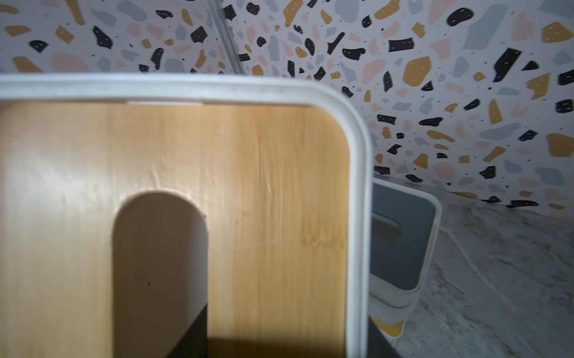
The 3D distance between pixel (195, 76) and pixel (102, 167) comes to 3.9 cm.
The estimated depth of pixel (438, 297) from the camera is 45.3 cm.
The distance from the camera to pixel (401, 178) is 69.5 cm.
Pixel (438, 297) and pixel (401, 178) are 35.3 cm apart.
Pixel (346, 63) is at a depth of 55.3 cm.
